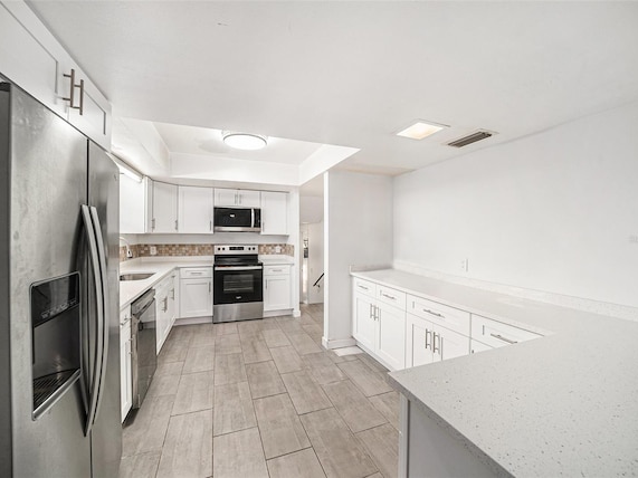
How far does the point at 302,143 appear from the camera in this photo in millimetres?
3089

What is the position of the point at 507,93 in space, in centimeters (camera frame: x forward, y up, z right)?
(148, 80, 104)

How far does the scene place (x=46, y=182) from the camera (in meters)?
0.83

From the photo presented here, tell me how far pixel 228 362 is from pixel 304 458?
1480mm

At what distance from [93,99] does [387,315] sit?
274 centimetres

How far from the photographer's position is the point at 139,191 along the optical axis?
341 centimetres

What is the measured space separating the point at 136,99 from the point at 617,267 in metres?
3.03

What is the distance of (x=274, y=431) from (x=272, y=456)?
21cm

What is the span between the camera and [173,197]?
390 cm

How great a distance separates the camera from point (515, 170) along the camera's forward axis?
2.17 meters

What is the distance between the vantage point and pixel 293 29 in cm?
102

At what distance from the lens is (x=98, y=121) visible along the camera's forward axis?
1.37 metres

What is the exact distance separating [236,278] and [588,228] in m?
3.86

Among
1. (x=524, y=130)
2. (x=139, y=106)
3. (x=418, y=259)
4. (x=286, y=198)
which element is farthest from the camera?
(x=286, y=198)

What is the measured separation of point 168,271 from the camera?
319 centimetres

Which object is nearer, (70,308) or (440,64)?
(70,308)

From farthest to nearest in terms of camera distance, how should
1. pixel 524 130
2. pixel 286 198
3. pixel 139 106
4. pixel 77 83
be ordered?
pixel 286 198, pixel 524 130, pixel 139 106, pixel 77 83

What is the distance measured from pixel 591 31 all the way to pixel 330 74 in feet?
3.38

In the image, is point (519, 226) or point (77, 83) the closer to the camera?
point (77, 83)

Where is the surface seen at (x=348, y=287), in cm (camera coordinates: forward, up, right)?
(329, -61, 36)

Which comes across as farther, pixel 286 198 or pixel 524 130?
pixel 286 198

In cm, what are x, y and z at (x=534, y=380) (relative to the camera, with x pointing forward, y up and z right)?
(85, -45, 68)

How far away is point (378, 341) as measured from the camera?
9.24 ft
